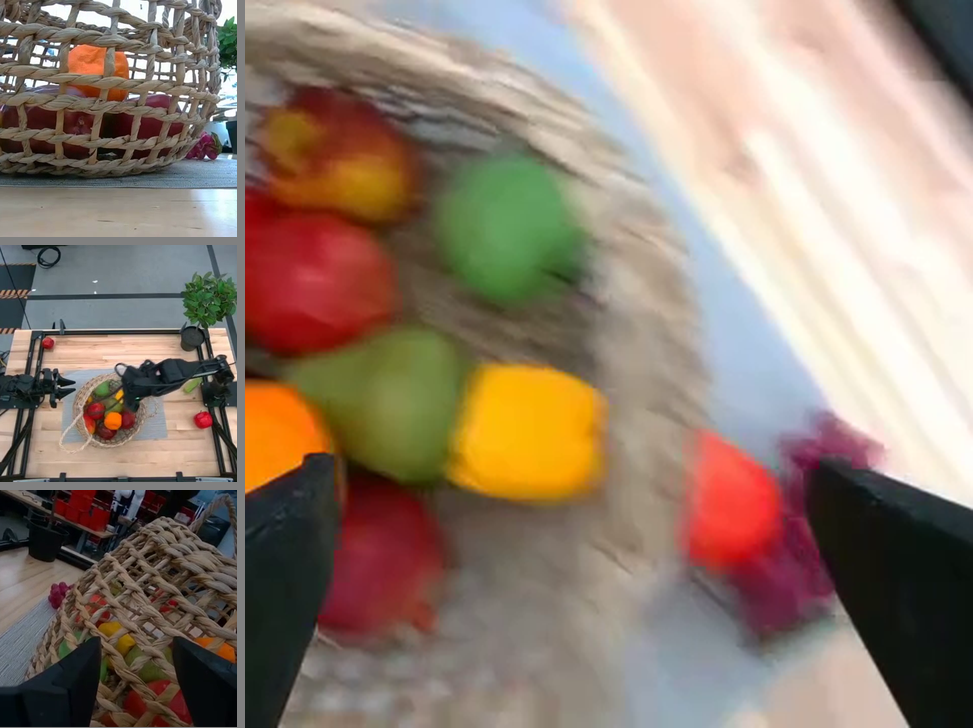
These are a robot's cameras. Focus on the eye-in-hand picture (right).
**Estimate the green pear at [387, 395]'s real width, not how big it looks in the image. (Unit: cm)**
8.9 cm.

**Work out how far the green pear at [387, 395] is from the camera's viewpoint. (Unit: cm)**
30.7 cm.

